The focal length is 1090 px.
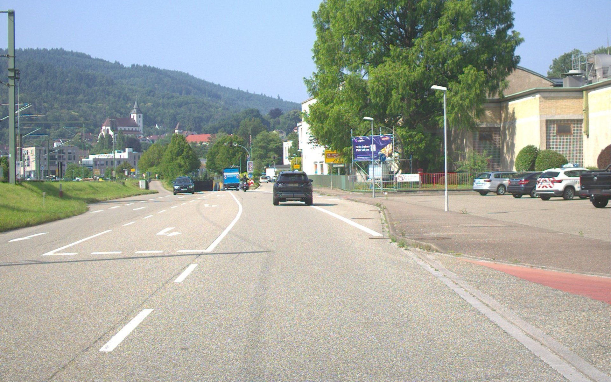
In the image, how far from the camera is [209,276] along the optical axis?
1632 centimetres

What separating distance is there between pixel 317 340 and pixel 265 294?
3.81 meters

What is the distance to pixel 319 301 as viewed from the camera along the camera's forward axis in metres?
13.1

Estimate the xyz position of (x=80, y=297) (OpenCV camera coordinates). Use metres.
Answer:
(-2.77, 1.36, 13.55)

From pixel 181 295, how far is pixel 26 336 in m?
3.60

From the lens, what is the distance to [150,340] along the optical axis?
10043mm

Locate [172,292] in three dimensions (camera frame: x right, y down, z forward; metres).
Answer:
(-1.71, 1.36, 14.29)

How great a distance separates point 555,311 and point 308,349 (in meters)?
3.55

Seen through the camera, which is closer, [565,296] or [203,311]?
[203,311]

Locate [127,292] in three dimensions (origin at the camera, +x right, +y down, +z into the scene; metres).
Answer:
(-2.30, 1.36, 14.24)

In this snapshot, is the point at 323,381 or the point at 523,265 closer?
the point at 323,381

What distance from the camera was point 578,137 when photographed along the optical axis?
75.8 m

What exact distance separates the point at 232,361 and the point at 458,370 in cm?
183

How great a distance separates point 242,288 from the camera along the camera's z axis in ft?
48.3

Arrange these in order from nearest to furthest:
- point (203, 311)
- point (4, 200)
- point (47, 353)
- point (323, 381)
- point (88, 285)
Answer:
1. point (323, 381)
2. point (47, 353)
3. point (203, 311)
4. point (88, 285)
5. point (4, 200)

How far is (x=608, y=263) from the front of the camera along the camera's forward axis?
56.6 ft

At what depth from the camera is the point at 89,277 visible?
16.2 meters

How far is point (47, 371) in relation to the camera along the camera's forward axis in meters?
8.43

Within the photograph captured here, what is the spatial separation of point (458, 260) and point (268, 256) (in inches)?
137

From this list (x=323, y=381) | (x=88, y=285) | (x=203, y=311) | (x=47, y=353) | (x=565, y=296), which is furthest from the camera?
(x=88, y=285)

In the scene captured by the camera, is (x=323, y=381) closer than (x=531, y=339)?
Yes

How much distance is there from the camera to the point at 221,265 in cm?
1822

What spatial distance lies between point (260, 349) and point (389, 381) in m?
1.71
